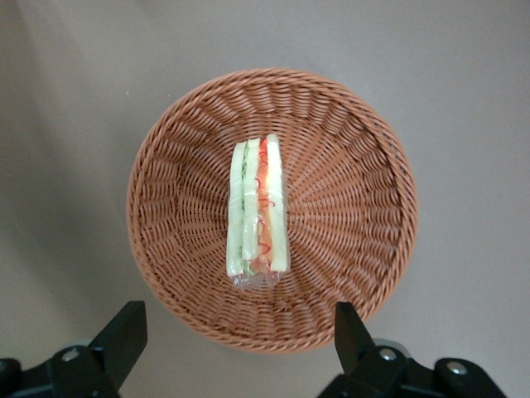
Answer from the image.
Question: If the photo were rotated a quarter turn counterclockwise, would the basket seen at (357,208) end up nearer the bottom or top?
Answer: top

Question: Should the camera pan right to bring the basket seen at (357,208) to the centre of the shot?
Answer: yes

